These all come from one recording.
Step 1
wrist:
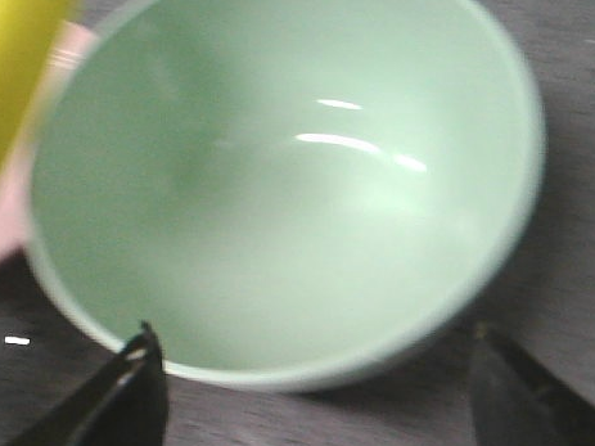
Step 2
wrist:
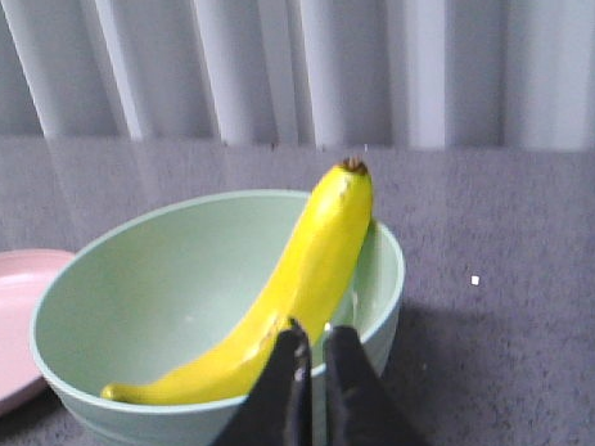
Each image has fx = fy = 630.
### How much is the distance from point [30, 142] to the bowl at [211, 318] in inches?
23.6 inches.

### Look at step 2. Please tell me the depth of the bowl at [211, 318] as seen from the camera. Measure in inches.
17.0 inches.

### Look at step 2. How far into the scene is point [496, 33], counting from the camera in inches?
25.8 inches.

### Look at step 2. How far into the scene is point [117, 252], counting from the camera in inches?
16.2 inches.

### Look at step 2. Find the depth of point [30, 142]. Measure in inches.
35.6 inches.

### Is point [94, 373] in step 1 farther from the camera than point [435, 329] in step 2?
Nope.

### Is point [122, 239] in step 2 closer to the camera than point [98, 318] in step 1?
Nope.

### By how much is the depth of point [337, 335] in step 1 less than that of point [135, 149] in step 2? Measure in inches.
21.8 inches.

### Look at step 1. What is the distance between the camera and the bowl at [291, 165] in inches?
12.9 inches.

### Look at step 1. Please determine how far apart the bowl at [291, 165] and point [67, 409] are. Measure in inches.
9.7 inches.

